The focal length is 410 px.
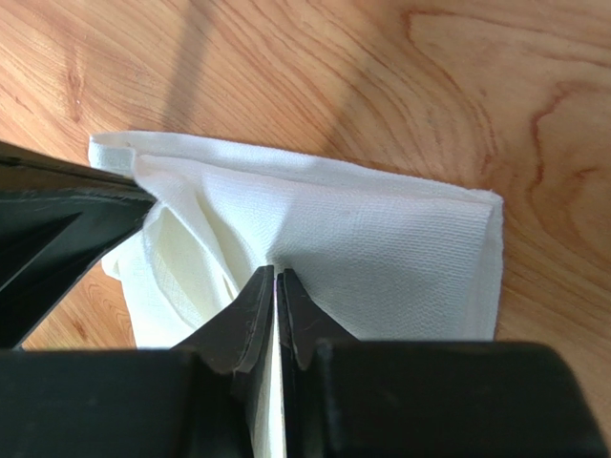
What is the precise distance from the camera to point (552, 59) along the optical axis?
9.4 cm

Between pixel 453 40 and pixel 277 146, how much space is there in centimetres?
6.3

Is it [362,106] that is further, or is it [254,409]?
[362,106]

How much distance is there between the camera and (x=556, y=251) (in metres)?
0.105

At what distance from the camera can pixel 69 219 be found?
125 millimetres

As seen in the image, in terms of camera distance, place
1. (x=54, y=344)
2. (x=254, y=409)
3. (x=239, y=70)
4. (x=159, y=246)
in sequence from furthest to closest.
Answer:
(x=54, y=344), (x=159, y=246), (x=239, y=70), (x=254, y=409)

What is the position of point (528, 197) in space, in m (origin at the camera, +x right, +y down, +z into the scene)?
(0.055, -0.008, 0.105)

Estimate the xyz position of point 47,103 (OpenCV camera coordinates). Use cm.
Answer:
(-14.5, -7.0, 21.8)

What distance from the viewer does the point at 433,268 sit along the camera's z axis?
11.5 cm

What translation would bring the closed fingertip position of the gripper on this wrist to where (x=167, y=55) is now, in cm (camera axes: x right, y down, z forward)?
(-4.3, -8.5, 0.9)

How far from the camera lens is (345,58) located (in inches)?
4.70

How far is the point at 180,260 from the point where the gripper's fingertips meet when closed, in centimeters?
5.1

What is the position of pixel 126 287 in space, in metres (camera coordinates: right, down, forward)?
(-0.092, 0.030, 0.204)

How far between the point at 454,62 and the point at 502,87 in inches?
0.51

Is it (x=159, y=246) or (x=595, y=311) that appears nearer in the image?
(x=595, y=311)

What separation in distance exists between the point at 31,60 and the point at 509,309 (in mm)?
256

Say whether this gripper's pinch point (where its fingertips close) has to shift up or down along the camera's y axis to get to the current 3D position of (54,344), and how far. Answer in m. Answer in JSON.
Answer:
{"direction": "down", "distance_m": 0.079}

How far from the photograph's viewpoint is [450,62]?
0.345 ft

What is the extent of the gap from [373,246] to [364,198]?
1.4 centimetres

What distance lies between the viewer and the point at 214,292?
17.3cm

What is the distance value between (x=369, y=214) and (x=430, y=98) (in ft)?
0.112

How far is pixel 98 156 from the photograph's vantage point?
0.181 metres

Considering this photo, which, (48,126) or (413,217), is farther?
(48,126)

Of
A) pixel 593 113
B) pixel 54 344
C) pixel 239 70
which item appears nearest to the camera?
pixel 593 113

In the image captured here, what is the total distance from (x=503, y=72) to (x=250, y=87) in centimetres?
7.8

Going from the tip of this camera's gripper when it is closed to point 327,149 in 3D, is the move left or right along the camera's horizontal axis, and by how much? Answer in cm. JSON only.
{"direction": "right", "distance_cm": 1.8}

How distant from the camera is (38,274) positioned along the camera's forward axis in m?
0.129
